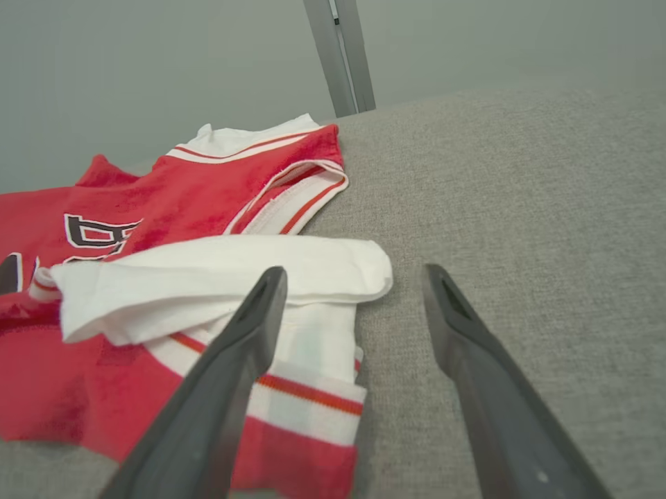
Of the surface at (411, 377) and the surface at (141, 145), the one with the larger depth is the surface at (141, 145).
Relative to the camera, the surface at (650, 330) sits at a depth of 10.9 cm.
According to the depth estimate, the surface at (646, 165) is 16.2 cm from the camera.
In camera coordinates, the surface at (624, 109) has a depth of 20.4 cm.
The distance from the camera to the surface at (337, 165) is 22.0 cm.
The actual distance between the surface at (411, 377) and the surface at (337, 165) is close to 14.4 cm.
